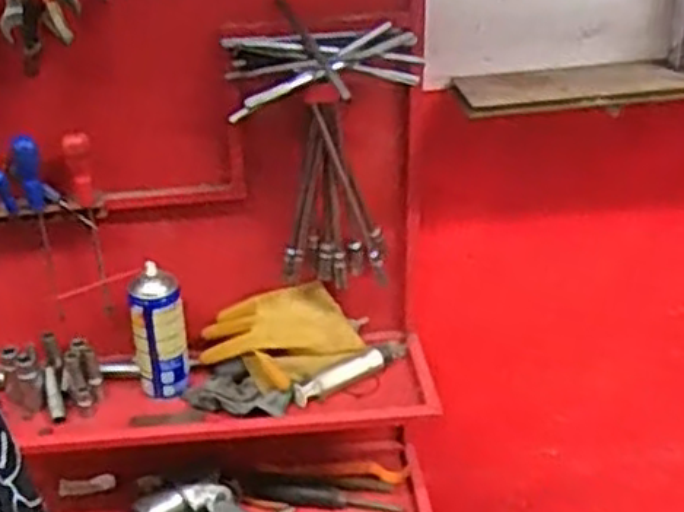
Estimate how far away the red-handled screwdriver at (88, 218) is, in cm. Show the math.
Edges: (74, 132), (83, 292)
Physical span across the view: about 19.2 cm
Span in the image = sqrt((83 - 74)^2 + (292 - 132)^2) = 160 px
Focal length: about 940 px
Depth = focal length * physical span / span in the image = 940 * 19.2 / 160 = 112.8 cm
